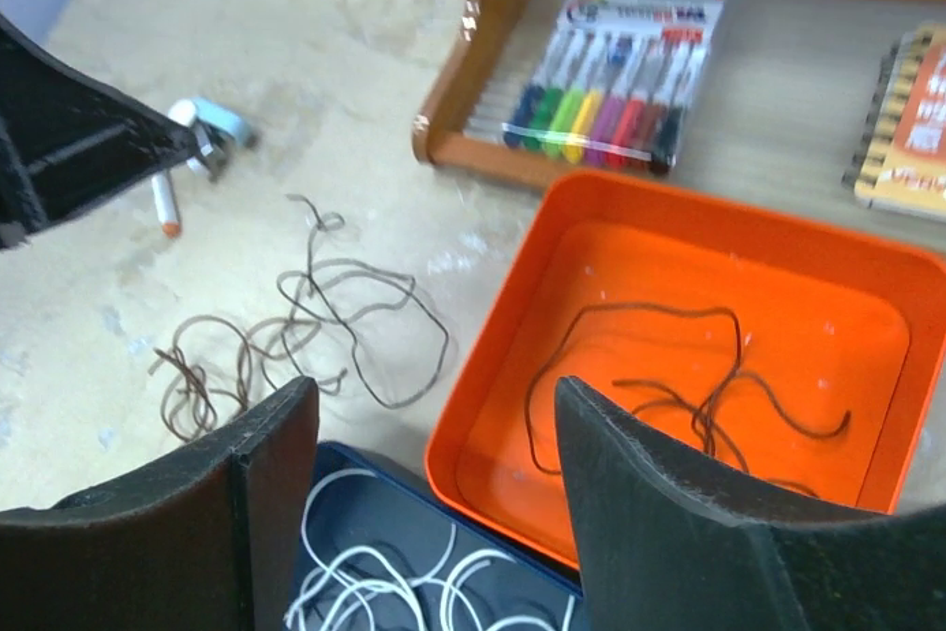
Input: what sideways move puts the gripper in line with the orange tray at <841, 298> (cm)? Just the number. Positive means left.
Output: -20.7
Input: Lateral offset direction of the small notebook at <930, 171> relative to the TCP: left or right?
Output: right
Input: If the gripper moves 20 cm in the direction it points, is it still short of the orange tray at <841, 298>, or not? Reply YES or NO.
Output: NO
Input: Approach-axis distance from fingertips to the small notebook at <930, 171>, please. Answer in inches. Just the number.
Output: 6.0
